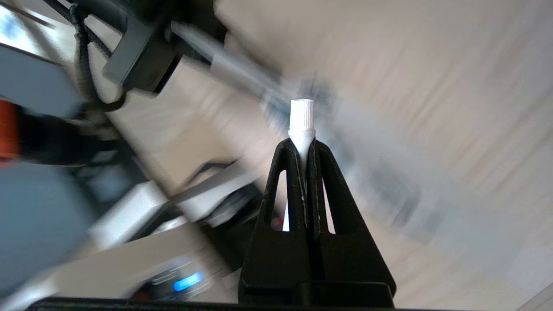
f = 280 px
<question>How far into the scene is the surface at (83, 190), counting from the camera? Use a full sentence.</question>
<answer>From the lens, the surface at (83, 190) is about 54.3 cm away.</answer>
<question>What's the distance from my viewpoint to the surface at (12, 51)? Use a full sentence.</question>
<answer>The camera's distance to the surface at (12, 51) comes out to 138.4 cm.</answer>
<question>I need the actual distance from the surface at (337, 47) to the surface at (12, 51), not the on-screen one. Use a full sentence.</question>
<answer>The distance from the surface at (337, 47) to the surface at (12, 51) is 184.8 cm.</answer>
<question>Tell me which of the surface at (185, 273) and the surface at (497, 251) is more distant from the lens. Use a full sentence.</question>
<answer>In terms of distance to the camera, between the surface at (185, 273) and the surface at (497, 251) the larger belongs to the surface at (185, 273).</answer>
